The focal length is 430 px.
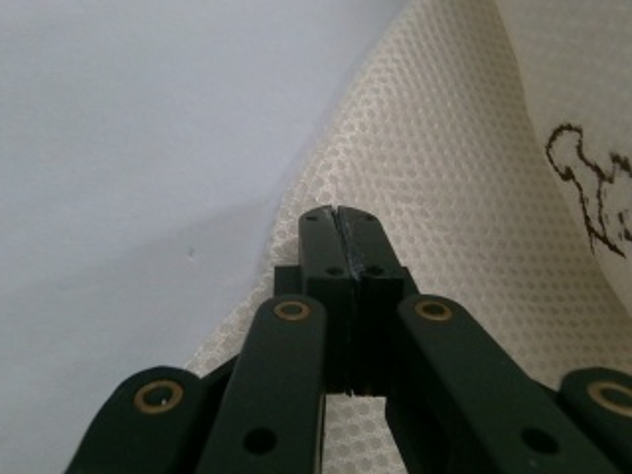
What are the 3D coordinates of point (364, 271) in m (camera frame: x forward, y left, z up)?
(0.083, -0.009, -0.007)

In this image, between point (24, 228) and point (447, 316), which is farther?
point (24, 228)

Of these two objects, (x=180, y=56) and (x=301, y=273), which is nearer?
(x=301, y=273)

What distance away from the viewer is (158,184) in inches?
4.40

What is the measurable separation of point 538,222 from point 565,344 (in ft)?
0.120

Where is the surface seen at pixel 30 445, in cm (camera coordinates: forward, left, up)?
(8.8, 6.1, -4.5)

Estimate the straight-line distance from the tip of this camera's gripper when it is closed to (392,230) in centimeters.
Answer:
1.7

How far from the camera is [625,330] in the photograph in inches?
5.23

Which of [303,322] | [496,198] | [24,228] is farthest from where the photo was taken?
[496,198]

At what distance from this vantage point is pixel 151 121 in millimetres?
116

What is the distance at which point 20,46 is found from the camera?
11.0 centimetres

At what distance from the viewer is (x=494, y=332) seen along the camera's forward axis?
11.9 centimetres

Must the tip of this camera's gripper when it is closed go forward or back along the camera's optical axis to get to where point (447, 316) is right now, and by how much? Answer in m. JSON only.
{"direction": "back", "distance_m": 0.039}

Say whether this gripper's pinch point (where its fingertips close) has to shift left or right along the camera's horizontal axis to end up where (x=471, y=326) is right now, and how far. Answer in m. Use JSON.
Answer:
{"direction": "right", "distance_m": 0.021}

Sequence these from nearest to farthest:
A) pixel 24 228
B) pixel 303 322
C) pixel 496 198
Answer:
pixel 303 322, pixel 24 228, pixel 496 198

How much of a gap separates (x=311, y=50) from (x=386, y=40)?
0.079 ft

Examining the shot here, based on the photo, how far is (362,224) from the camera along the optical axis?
0.099 meters

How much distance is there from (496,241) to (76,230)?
0.115m

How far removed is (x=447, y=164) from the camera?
130mm

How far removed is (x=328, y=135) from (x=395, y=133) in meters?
0.021

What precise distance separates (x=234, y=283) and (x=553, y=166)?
10.4cm

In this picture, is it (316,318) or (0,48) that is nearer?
(316,318)

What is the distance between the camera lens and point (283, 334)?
0.222 ft

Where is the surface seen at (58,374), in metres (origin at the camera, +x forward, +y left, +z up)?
(0.093, 0.058, -0.031)

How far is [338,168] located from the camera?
0.111m

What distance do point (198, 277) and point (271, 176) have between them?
0.035 meters

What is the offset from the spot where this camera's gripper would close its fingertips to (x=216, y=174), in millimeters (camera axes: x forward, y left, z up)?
(5, 31, 19)
